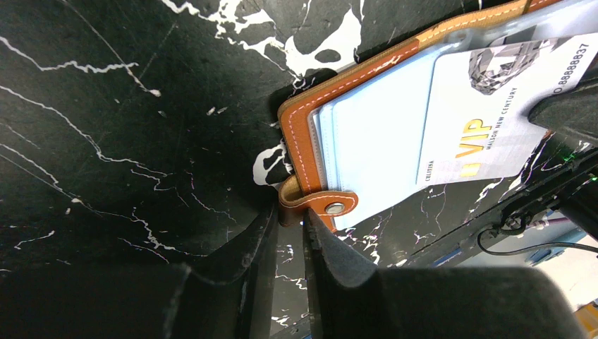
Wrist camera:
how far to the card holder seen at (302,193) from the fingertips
12 millimeters
